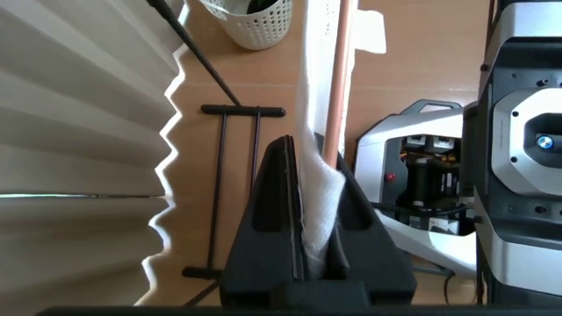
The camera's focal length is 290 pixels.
In three-dimensional space, how far apart are the spot at x=505, y=104 and the spot at x=148, y=175? No need to be exact. Use a full sentence.
The Euclidean distance from the spot at x=505, y=104 to the spot at x=148, y=175 measures 119 cm.
What's the straight distance from the spot at x=431, y=149 over to the spot at x=151, y=225? No need to be exact. Use a full sentence.
The direct distance between the spot at x=431, y=149 and the spot at x=151, y=225 works out to 121 cm.
How far would I have to move to get from the spot at x=215, y=84 to the spot at x=127, y=274 in a straight line? No need to be exact. Use a full sentence.
Between the spot at x=215, y=84 and the spot at x=127, y=274, the distance is 90 cm.
Between the spot at x=505, y=104 and the spot at x=151, y=225, which is at greater depth? Use a full sentence.
Comparing how far the spot at x=505, y=104 and the spot at x=151, y=225 are from the camera, the farther is the spot at x=151, y=225.
